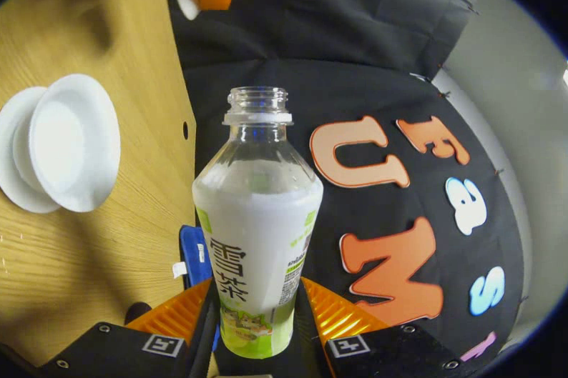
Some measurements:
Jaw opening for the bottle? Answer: 48 mm
